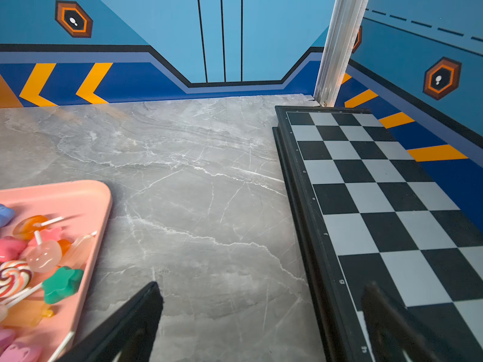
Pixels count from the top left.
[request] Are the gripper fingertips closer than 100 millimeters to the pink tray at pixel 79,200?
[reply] No
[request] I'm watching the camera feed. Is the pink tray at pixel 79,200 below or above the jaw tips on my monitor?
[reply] Above
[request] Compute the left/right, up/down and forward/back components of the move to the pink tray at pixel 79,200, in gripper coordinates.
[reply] Left: 192 millimeters, then down: 28 millimeters, then forward: 116 millimeters
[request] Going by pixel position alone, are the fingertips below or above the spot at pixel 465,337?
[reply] Above
